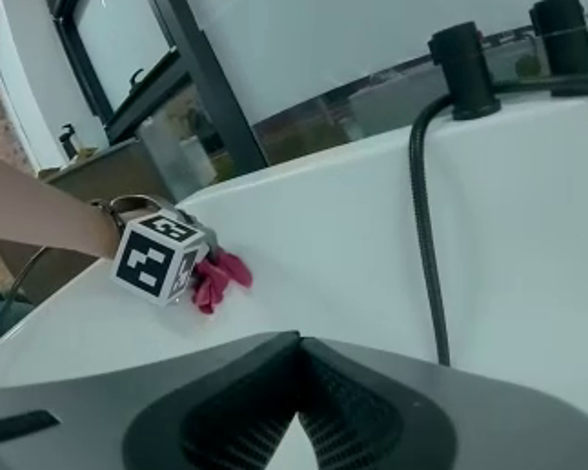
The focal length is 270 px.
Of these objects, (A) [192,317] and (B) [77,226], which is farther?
(A) [192,317]

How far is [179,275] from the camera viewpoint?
0.28 meters

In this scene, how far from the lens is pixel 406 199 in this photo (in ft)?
0.83

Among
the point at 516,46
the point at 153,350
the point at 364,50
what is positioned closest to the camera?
the point at 153,350

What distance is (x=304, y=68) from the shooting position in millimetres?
749

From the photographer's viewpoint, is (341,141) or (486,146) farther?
(341,141)

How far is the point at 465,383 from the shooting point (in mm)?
69

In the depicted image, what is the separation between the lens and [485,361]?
10.68 inches

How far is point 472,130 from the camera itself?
0.637 ft

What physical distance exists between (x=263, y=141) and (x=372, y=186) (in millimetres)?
816

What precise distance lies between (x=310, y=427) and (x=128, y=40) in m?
1.54

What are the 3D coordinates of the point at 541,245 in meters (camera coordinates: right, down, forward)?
(0.221, 0.016, 0.197)

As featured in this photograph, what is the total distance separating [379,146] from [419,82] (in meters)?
0.56

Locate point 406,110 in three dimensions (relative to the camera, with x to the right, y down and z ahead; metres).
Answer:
(0.320, -0.348, 0.690)

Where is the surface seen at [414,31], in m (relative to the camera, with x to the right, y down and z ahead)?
(0.305, -0.510, 0.548)

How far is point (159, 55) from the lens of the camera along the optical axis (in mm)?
957

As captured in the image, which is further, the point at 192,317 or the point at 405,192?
the point at 192,317

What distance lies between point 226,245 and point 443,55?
380mm

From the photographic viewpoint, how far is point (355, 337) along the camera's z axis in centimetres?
36.3

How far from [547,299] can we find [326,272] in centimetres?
24.5

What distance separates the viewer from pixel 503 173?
0.635 feet

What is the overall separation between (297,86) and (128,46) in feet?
3.07

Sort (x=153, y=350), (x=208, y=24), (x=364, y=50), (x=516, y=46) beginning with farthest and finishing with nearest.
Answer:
1. (x=208, y=24)
2. (x=364, y=50)
3. (x=516, y=46)
4. (x=153, y=350)
